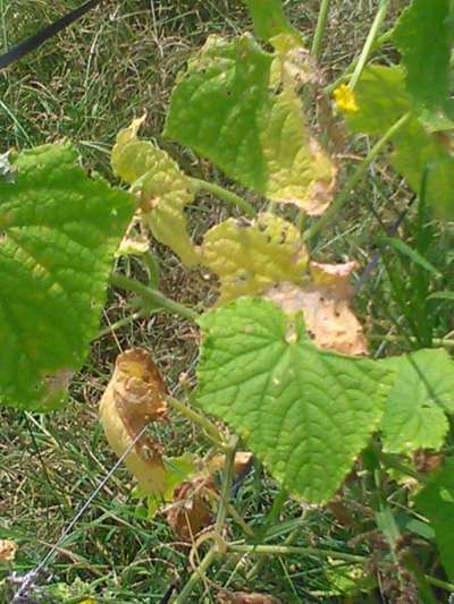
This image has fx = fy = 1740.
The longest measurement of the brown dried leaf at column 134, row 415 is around 9.5 centimetres.
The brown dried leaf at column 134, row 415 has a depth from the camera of 115.9 centimetres.
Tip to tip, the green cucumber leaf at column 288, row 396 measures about 12.8 centimetres.
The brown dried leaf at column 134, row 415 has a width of 4.3 centimetres.
